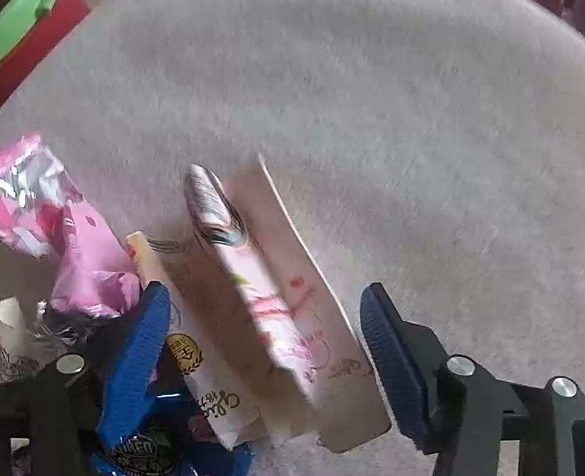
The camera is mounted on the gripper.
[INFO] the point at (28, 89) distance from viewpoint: 0.205 m
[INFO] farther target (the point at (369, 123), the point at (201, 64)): the point at (201, 64)
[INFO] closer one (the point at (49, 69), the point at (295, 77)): the point at (295, 77)
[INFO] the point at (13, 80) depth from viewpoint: 0.210 m
